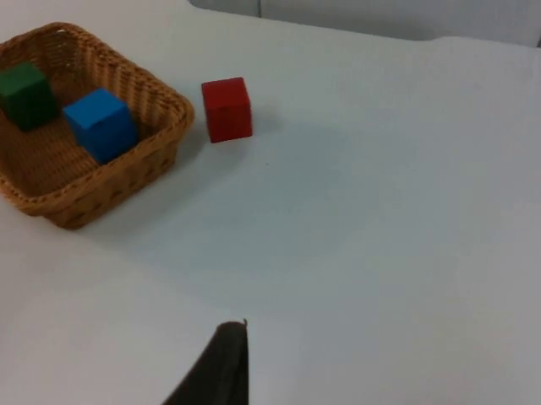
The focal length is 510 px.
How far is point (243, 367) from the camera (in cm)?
9.7
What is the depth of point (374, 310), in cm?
43.7
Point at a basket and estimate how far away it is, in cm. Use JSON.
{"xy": [102, 199], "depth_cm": 50.2}
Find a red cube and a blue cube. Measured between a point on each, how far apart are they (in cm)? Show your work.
Red cube: pixel (226, 107), depth ≈ 55.3 cm
Blue cube: pixel (101, 123), depth ≈ 52.3 cm
Difference in the image plane ≈ 12.7 cm
Depth difference = 55.3 − 52.3 = 3.0 cm
Total distance = √(difference in the image plane² + depth difference²) = √(12.7² + 3.0²) = 13.0 cm
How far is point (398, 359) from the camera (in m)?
0.408
